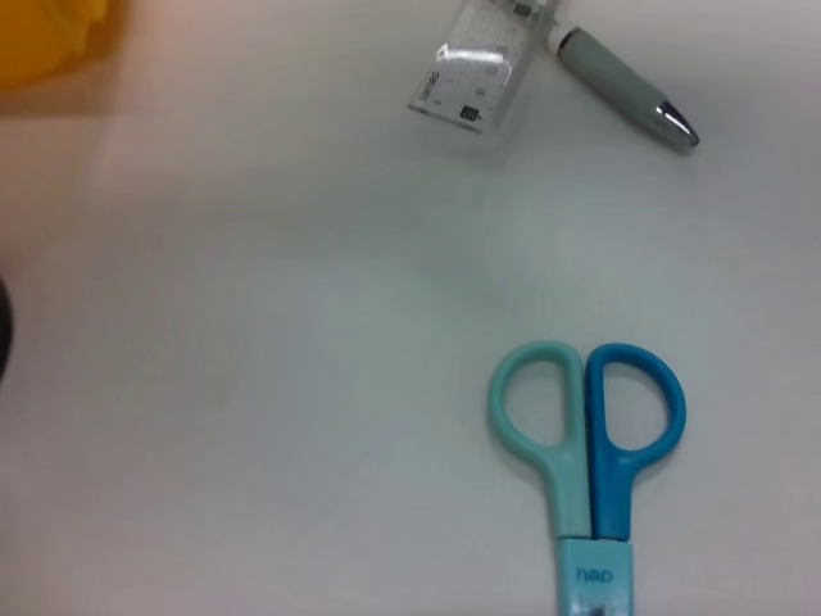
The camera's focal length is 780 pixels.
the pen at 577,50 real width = 11 millimetres
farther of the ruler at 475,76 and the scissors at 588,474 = The ruler
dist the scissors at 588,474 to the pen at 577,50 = 140 millimetres
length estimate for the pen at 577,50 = 63 millimetres
